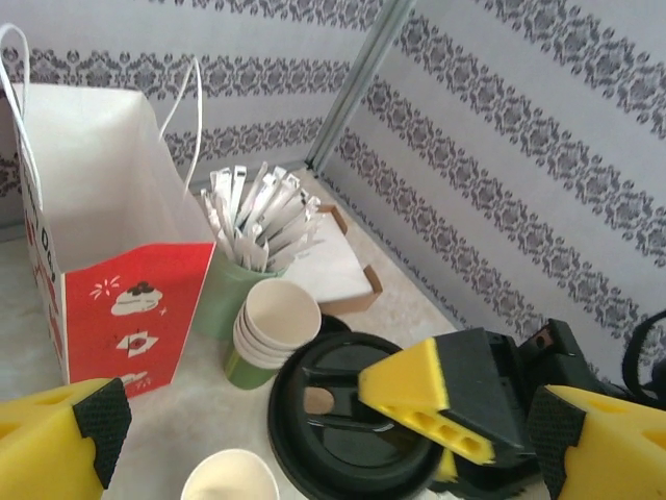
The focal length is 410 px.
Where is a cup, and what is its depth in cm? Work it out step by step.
Location: (232, 474)
Endpoints: (190, 474), (272, 474)
Size in the image = 272 - 190 = 82 px
Real size: about 7.4 cm
Depth = focal length * real size / size in the image = 410 * 7.4 / 82 = 37.0 cm
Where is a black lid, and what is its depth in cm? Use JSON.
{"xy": [350, 452], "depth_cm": 18.0}
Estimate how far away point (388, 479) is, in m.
0.174
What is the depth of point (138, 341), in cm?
38.6
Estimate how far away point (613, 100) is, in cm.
60.2
